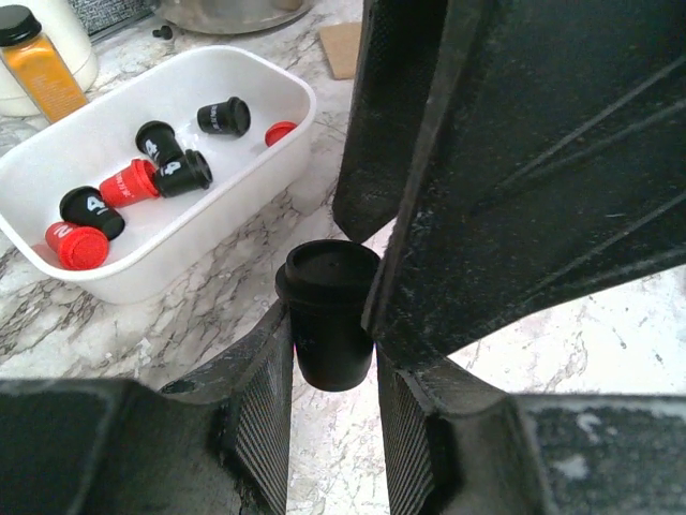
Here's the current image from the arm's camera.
1. Of the surface at 635,244 and the surface at 180,299, is the latter farther from the camera? True or false?
true
2. depth of the surface at 538,149
[mm] Leave out the unit.
64
3. What's the z-distance of the surface at 542,299 from the camera, in mm? Leave out the unit.
77
4. Give me the depth of the surface at 151,364. [mm] Leave out the unit.
293
